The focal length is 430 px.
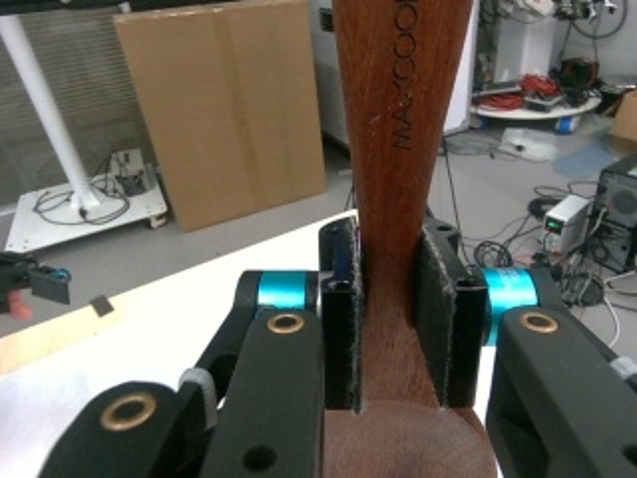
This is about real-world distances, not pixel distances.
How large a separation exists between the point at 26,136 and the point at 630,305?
2.907m

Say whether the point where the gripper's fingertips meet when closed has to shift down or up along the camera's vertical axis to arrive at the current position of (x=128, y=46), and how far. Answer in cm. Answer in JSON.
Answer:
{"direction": "up", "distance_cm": 74.1}

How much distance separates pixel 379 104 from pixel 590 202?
1.891m

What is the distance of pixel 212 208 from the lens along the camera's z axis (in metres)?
2.145

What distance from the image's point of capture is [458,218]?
200.0cm

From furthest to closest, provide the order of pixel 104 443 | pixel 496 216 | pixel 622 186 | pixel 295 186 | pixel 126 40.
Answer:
1. pixel 295 186
2. pixel 496 216
3. pixel 126 40
4. pixel 622 186
5. pixel 104 443

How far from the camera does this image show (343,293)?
0.251ft

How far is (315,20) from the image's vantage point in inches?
92.52

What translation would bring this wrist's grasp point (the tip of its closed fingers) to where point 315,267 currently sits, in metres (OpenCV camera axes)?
(-0.018, 0.036, 0.531)

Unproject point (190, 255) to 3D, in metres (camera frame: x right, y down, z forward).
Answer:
(-0.569, 0.075, 1.958)

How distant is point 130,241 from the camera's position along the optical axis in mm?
2103

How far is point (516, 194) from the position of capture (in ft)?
6.998

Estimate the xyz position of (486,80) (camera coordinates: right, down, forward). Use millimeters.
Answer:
(1204, -1132, 3024)

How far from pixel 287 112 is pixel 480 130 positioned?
152.7cm

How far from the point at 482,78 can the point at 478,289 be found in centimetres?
339.3

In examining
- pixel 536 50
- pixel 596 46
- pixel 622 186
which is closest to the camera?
pixel 622 186

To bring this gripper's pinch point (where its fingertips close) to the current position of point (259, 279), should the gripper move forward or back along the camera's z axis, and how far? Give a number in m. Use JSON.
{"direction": "back", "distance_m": 0.025}

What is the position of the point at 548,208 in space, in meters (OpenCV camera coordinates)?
(1.083, -0.146, 1.978)

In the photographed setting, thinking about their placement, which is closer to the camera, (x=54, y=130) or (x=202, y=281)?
(x=202, y=281)

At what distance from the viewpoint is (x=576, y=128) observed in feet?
9.110

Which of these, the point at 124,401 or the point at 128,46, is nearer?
the point at 124,401

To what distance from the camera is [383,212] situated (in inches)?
3.33

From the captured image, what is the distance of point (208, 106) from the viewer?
1.889 metres

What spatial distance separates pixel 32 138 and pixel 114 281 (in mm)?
1146

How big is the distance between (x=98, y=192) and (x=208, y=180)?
719 mm

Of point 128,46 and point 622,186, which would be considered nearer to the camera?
point 622,186

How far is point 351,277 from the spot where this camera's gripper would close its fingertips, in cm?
3.3
